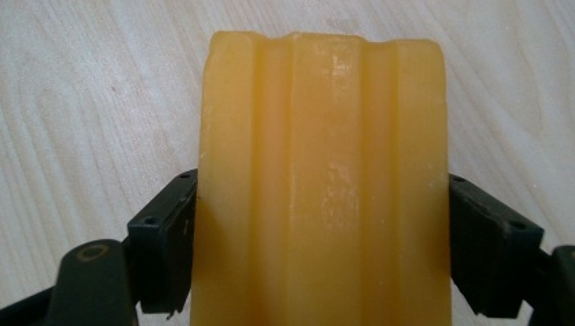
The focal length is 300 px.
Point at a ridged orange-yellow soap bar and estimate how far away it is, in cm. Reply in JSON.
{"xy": [322, 241], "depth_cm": 7.6}
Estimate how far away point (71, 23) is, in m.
0.12
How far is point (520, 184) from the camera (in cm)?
12.0
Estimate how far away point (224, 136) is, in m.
0.08
